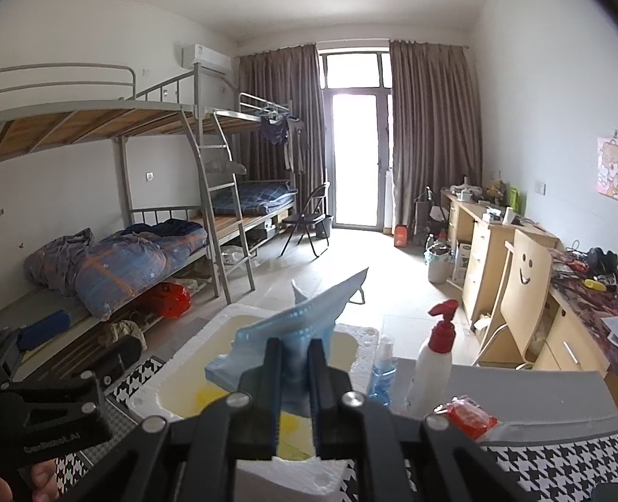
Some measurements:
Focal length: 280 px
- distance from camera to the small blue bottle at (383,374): 1.0 feet
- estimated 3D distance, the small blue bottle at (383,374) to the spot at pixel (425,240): 10.1 feet
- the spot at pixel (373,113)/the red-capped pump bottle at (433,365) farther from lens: The spot at pixel (373,113)
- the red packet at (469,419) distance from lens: 0.9 feet
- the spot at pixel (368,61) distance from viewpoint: 10.3 feet
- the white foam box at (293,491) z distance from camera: 0.4 feet
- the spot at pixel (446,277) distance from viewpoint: 7.7 feet
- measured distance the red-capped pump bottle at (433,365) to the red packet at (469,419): 0.5 feet
